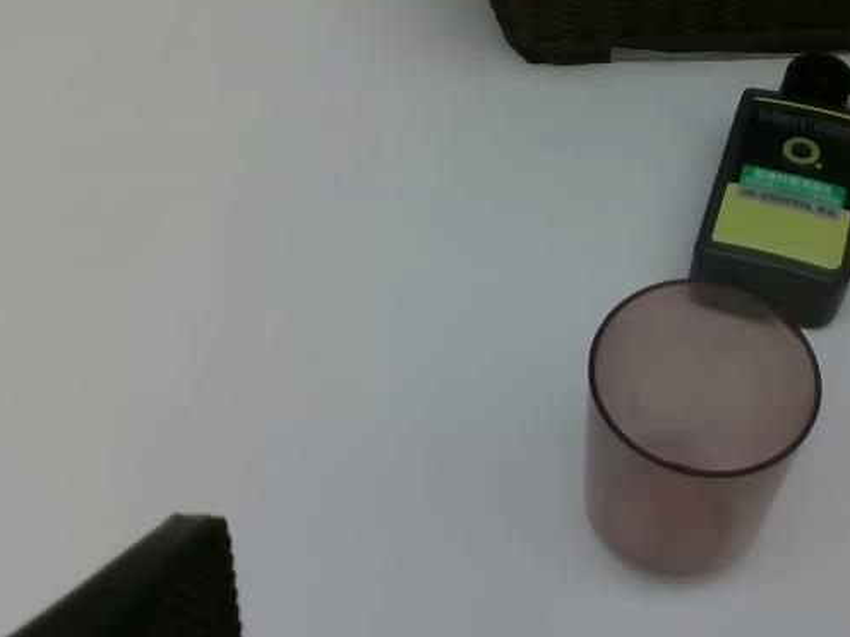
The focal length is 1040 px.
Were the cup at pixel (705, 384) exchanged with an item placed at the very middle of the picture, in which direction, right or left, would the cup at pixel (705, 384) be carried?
left

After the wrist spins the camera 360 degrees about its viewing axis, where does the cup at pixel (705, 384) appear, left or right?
right

